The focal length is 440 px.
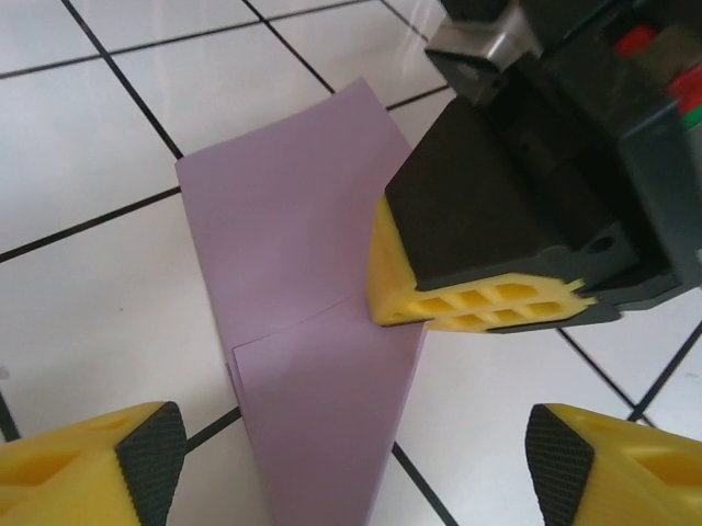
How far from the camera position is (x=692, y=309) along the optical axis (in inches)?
9.01

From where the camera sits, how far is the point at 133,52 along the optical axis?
23.6 centimetres

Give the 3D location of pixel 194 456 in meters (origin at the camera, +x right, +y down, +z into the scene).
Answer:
(-0.052, 0.064, 0.144)

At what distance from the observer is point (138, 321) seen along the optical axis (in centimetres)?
16.3

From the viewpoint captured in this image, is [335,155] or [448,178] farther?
[335,155]

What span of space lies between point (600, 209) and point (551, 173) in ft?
0.050

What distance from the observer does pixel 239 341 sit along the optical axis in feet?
0.550

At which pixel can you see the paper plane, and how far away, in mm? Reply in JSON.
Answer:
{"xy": [297, 285], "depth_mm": 185}

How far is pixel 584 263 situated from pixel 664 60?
41 millimetres

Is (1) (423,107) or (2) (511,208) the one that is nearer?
(2) (511,208)

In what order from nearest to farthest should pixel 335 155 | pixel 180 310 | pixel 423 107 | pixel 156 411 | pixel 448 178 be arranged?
pixel 156 411 < pixel 448 178 < pixel 180 310 < pixel 335 155 < pixel 423 107

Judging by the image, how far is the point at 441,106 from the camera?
271 millimetres

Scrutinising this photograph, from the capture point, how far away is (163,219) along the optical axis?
0.616ft

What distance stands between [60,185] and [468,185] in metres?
0.173

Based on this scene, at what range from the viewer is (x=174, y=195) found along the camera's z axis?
7.68 inches

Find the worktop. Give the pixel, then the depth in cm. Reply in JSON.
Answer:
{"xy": [89, 144], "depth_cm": 19.9}

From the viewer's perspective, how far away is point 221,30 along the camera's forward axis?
265 mm

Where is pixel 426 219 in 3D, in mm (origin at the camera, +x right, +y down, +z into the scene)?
(20, -12, 115)

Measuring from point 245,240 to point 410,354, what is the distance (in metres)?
0.087
